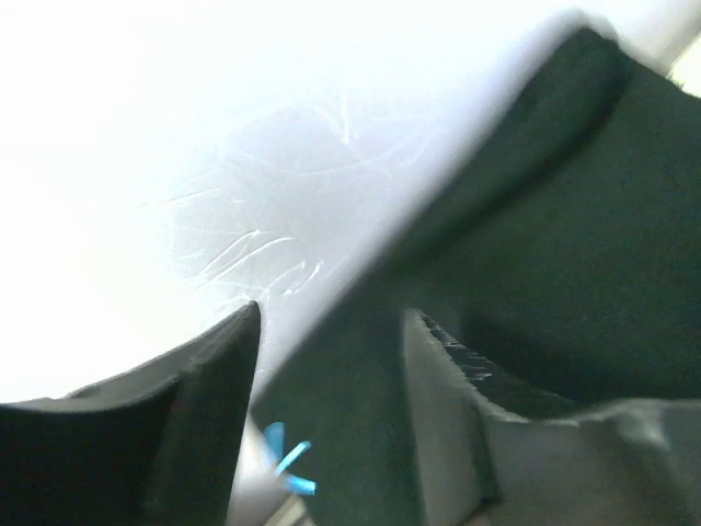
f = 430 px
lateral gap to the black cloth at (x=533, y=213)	right 7.9 centimeters
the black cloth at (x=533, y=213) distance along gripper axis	4.3 centimeters
